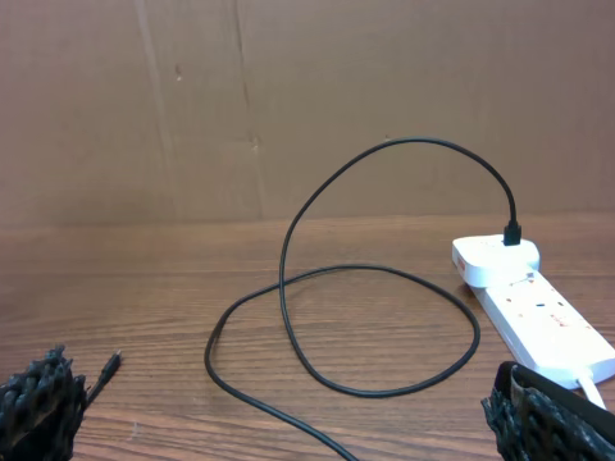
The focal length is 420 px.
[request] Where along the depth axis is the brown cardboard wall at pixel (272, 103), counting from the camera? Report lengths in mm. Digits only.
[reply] 586
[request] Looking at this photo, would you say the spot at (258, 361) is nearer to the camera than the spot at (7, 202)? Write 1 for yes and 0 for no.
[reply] 1
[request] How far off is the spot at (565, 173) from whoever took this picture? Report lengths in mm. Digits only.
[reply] 571
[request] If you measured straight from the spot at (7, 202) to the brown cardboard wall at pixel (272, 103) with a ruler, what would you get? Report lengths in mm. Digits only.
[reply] 522
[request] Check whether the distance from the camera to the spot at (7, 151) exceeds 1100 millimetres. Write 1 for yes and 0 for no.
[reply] 0
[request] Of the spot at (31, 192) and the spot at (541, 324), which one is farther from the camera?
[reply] spot at (31, 192)
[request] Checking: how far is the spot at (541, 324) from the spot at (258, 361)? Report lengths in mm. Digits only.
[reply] 238
